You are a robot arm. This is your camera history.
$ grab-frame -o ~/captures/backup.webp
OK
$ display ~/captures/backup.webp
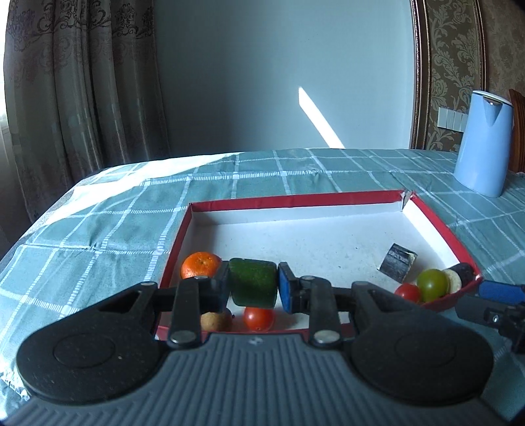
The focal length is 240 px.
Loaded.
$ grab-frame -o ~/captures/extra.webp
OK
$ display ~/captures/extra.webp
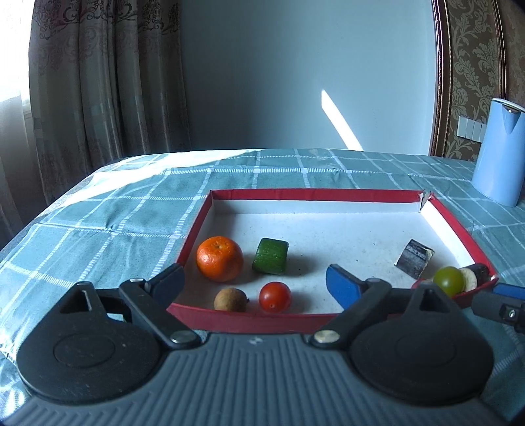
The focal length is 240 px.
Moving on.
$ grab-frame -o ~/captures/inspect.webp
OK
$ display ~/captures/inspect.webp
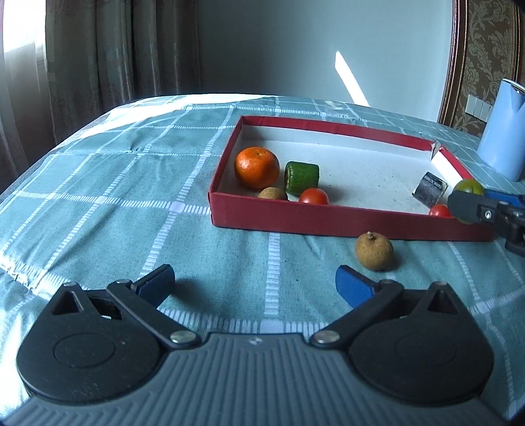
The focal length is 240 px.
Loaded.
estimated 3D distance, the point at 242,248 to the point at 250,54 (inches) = 45.8
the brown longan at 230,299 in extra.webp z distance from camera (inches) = 7.0
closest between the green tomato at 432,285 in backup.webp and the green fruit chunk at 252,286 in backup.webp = green fruit chunk
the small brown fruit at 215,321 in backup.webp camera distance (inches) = 6.8
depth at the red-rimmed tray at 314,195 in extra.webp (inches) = 12.5
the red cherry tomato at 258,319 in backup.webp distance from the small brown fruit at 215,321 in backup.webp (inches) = 1.3
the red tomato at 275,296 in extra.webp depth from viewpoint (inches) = 7.1
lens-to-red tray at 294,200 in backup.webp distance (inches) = 12.7
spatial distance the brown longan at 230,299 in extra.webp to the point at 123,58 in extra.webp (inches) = 39.4
